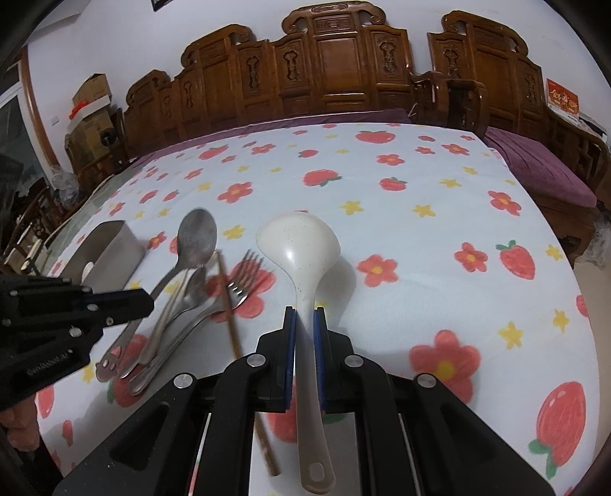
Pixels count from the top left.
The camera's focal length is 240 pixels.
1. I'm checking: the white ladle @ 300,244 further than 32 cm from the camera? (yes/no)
no
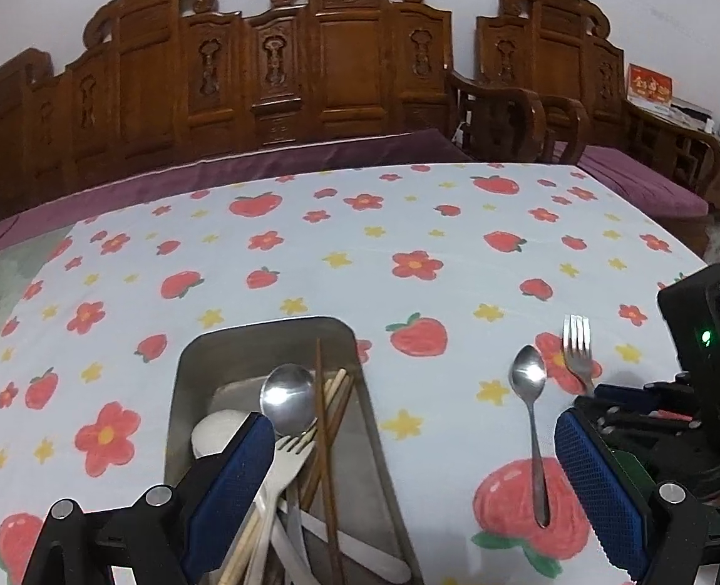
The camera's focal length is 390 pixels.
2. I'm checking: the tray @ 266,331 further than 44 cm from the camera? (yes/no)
no
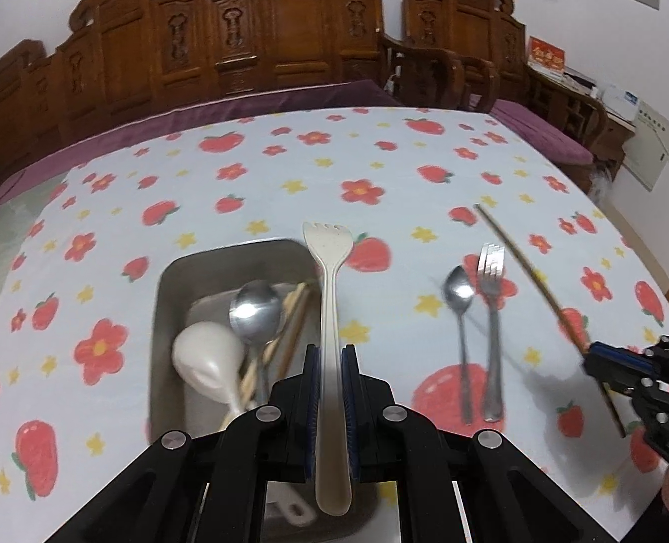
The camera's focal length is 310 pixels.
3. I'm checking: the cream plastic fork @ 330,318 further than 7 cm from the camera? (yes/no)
yes
